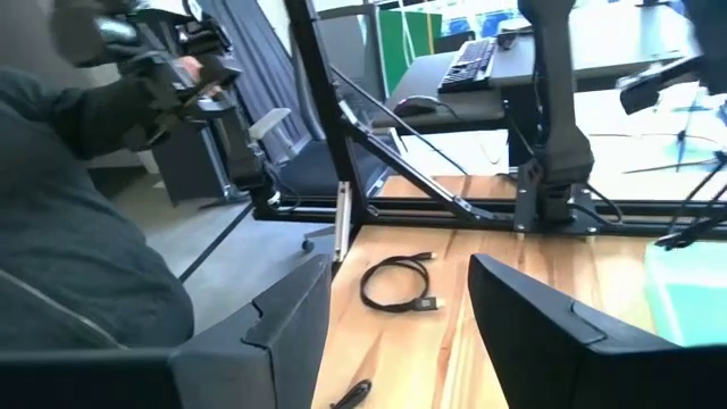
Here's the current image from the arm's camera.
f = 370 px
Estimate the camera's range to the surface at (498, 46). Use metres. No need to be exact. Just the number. 1.1
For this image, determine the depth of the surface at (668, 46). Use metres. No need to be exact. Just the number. 0.8
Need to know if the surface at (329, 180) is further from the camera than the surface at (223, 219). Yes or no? no
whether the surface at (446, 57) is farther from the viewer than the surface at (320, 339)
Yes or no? yes
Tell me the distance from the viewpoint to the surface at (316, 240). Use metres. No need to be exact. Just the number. 2.2
